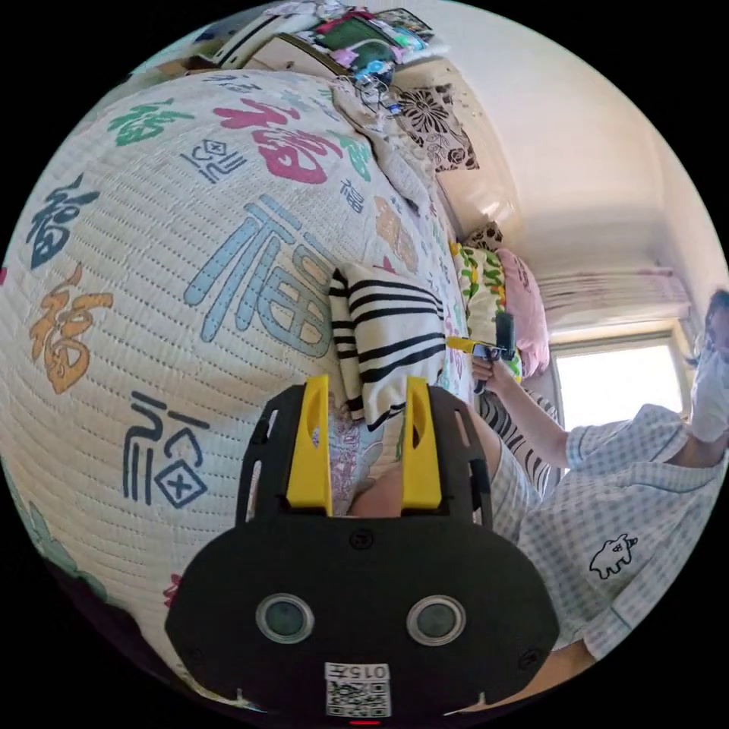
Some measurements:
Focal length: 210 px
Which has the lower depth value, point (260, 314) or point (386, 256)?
point (260, 314)
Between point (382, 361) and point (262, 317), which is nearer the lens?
point (262, 317)
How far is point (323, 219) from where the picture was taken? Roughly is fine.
21 centimetres
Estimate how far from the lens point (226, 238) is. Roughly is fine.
12 centimetres
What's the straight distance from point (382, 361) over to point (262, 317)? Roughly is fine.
11 centimetres
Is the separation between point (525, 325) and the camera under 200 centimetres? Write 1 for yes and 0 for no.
1
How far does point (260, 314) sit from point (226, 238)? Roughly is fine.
7 centimetres
